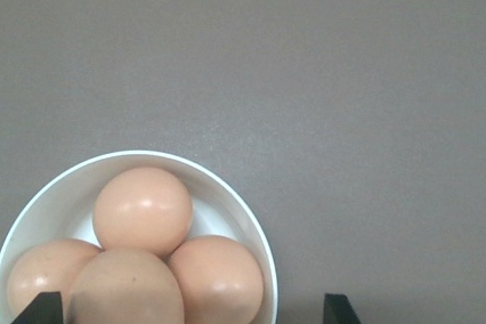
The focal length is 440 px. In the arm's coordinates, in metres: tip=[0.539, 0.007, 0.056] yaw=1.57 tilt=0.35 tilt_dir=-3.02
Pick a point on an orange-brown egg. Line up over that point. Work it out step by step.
Orange-brown egg: pixel (218, 275)
Going straight down, the gripper lands at: (201, 303)
Gap right in the image ~ 0.007 m
Gap up in the image ~ 0.011 m
Image right, in the arm's axes = (cos(yaw), sin(yaw)) = (cos(1.57), sin(1.57)) = (0.001, 1.000)
Image up, in the arm's axes = (-sin(yaw), cos(yaw)) = (-1.000, 0.001)
Move = gap right * image right + gap up * image up = 0.007 * (0.001, 1.000) + 0.011 * (-1.000, 0.001) = (-0.011, 0.007) m
New position = tip + move = (0.539, 0.007) + (-0.011, 0.007) = (0.528, 0.014) m
Length of the move = sqrt((-0.011)**2 + 0.007**2) = 0.013 m
Lined up before the move (within 0.02 m)? 0.013 < 0.02, so yes
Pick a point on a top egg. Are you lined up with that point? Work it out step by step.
Top egg: pixel (142, 210)
Going straight down, the gripper lands at: (201, 303)
Gap right in the image ~ -0.025 m
Gap up in the image ~ 0.038 m
Image right, in the arm's axes = (cos(yaw), sin(yaw)) = (cos(1.57), sin(1.57)) = (0.001, 1.000)
Image up, in the arm's axes = (-sin(yaw), cos(yaw)) = (-1.000, 0.001)
Move = gap right * image right + gap up * image up = -0.025 * (0.001, 1.000) + 0.038 * (-1.000, 0.001) = (-0.038, -0.025) m
New position = tip + move = (0.539, 0.007) + (-0.038, -0.025) = (0.501, -0.018) m
Length of the move = sqrt((-0.038)**2 + (-0.025)**2) = 0.045 m
Lined up (within 0.02 m)? 0.045 >= 0.02, so no
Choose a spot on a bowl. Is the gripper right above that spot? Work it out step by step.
Bowl: pixel (58, 212)
Going straight down, the gripper lands at: (201, 303)
Gap right in the image ~ -0.066 m
Gap up in the image ~ 0.038 m
Image right, in the arm's axes = (cos(yaw), sin(yaw)) = (cos(1.57), sin(1.57)) = (0.001, 1.000)
Image up, in the arm's axes = (-sin(yaw), cos(yaw)) = (-1.000, 0.001)
Move = gap right * image right + gap up * image up = -0.066 * (0.001, 1.000) + 0.038 * (-1.000, 0.001) = (-0.038, -0.066) m
New position = tip + move = (0.539, 0.007) + (-0.038, -0.066) = (0.501, -0.059) m
Length of the move = sqrt((-0.038)**2 + (-0.066)**2) = 0.076 m
Lined up (within 0.02 m)? 0.076 >= 0.02, so no
